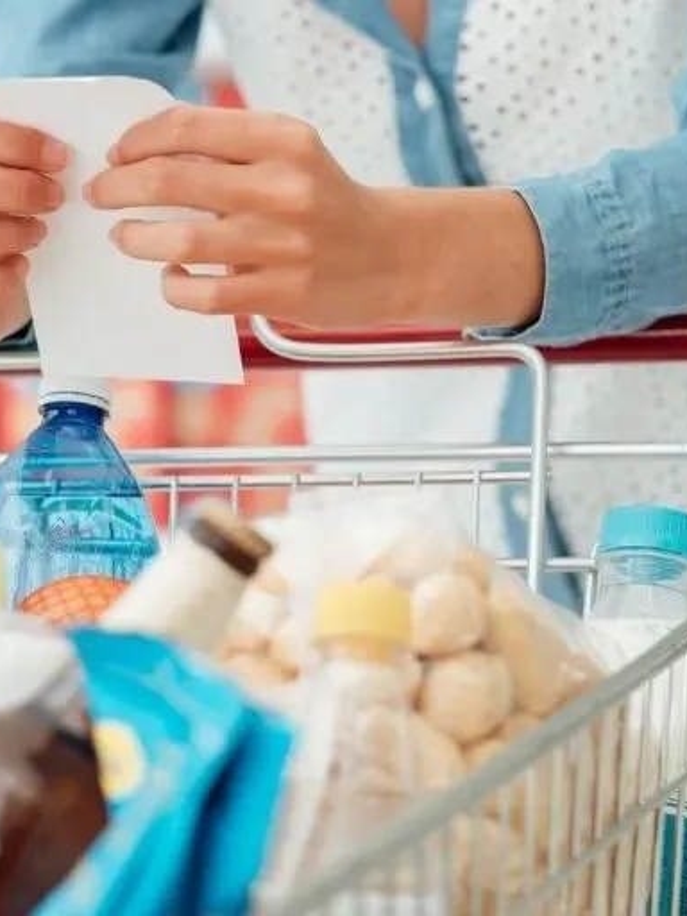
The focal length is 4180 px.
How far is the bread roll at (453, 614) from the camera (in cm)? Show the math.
Edges: (446, 571), (446, 655)
True span ≈ 2.8 cm
Apparent span = 655 − 571 = 84 px
Distance from the camera = focal length × true span / apparent span = 4180 × 2.8 / 84 = 139.3 cm
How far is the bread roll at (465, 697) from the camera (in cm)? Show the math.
Edges: (419, 697), (513, 697)
True span ≈ 3.1 cm
Apparent span = 513 − 419 = 94 px
Distance from the camera = focal length × true span / apparent span = 4180 × 3.1 / 94 = 137.9 cm
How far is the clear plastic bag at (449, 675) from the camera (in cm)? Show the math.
Edges: (260, 906), (621, 656)
True span ≈ 14.7 cm
Apparent span = √((621 − 260)² + (906 − 656)²) = 439 px
Distance from the camera = focal length × true span / apparent span = 4180 × 14.7 / 439 = 140.0 cm
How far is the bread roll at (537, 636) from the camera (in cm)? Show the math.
Edges: (495, 581), (576, 696)
True span ≈ 4.7 cm
Apparent span = √((576 − 495)² + (696 − 581)²) = 141 px
Distance from the camera = focal length × true span / apparent span = 4180 × 4.7 / 141 = 139.3 cm
